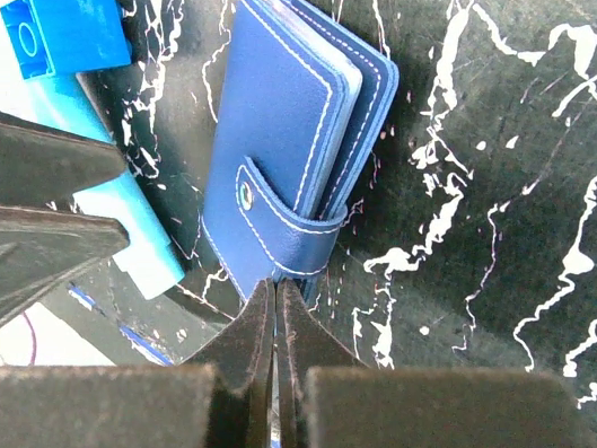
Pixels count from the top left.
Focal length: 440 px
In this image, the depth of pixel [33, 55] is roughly 18.6 cm.
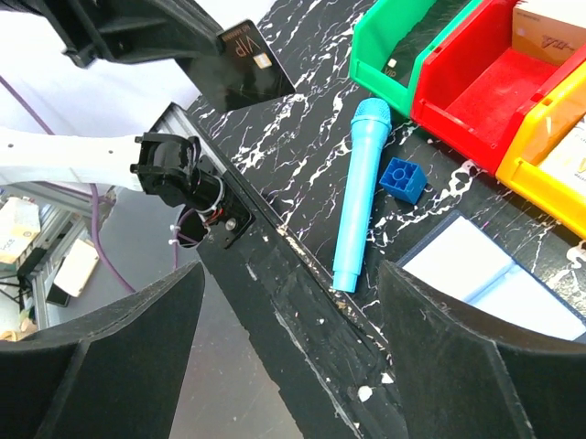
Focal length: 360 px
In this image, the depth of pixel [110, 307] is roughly 9.4 cm.
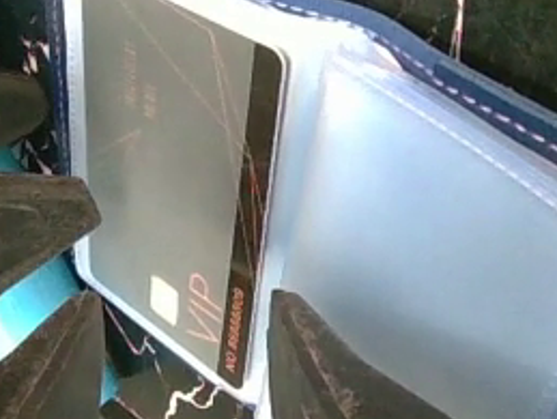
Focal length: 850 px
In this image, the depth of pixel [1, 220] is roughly 16.9 cm.
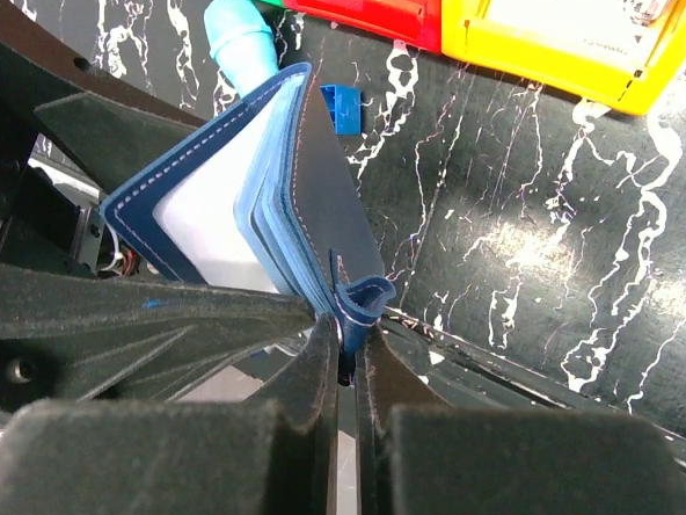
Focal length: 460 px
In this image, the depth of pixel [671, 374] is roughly 28.4 cm.
